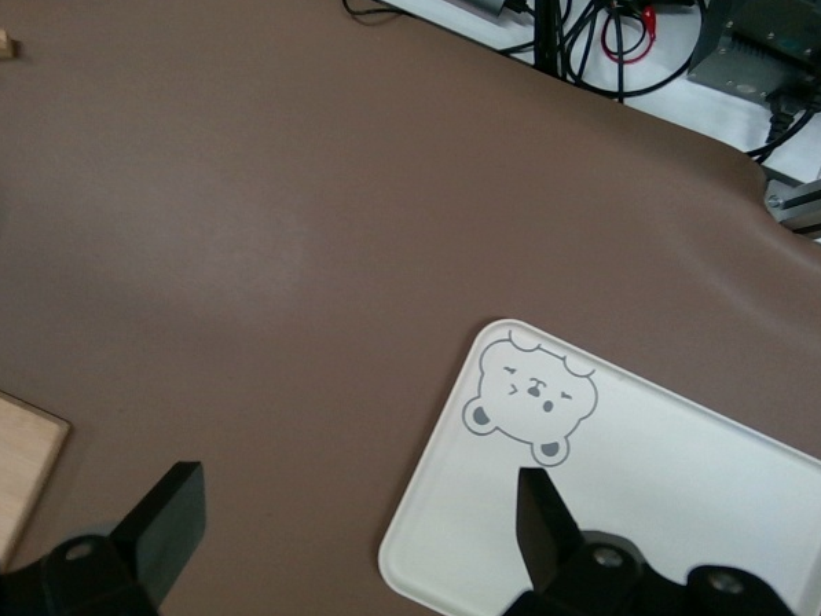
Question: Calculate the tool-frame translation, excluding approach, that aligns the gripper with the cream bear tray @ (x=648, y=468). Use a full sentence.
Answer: The alignment correction needed for the cream bear tray @ (x=648, y=468) in gripper coordinates is 24.3cm right and 12.5cm down.

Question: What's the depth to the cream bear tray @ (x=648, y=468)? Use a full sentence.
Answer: In camera coordinates, the cream bear tray has a depth of 48.7cm.

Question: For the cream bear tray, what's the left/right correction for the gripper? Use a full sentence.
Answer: The lateral shift required before the jaws line up with the cream bear tray is 24.3cm right.

